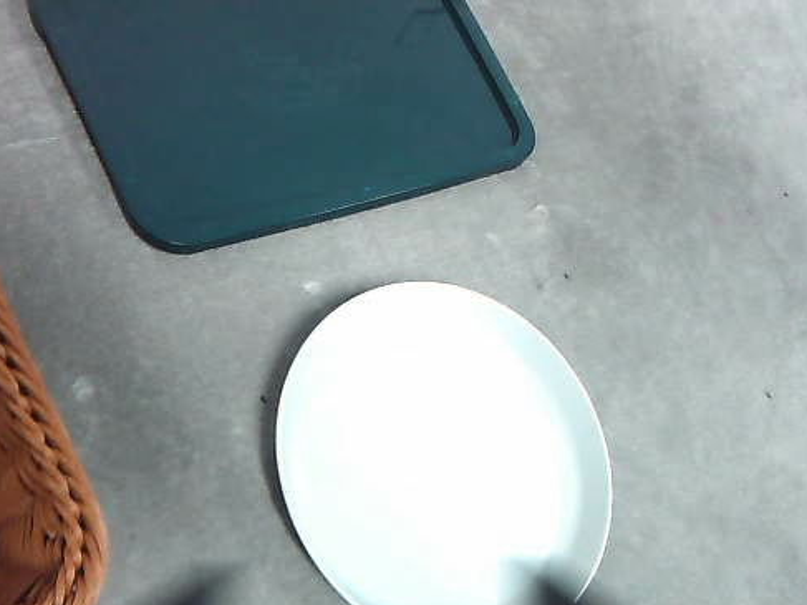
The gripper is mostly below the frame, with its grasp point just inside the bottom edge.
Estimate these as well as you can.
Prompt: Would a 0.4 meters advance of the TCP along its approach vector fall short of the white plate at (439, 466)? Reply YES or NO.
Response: NO

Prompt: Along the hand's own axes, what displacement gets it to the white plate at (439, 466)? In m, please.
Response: right: 0.031, down: 0.096 and forward: 0.243

